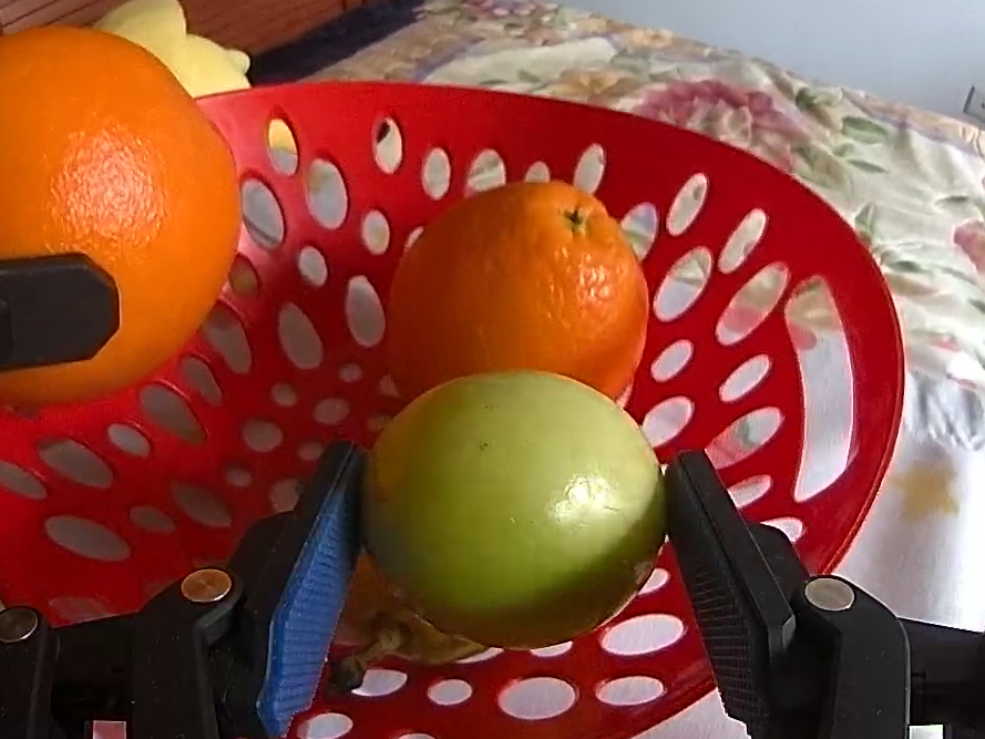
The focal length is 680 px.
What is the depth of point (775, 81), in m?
1.064
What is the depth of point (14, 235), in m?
0.088
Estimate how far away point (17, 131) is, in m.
0.087
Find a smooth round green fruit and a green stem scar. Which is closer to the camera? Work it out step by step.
Smooth round green fruit: pixel (515, 504), depth ≈ 9.4 cm
Green stem scar: pixel (577, 221), depth ≈ 17.6 cm
Compare the depths: 9.4 < 17.6
Closer: smooth round green fruit
